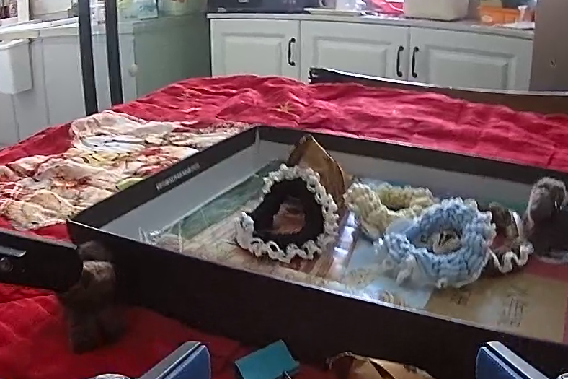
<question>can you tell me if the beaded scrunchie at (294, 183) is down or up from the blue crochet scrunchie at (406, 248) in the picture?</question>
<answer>up</answer>
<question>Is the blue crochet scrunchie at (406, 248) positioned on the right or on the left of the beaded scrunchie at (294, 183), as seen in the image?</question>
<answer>right</answer>
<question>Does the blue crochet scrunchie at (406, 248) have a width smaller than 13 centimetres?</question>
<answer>yes</answer>
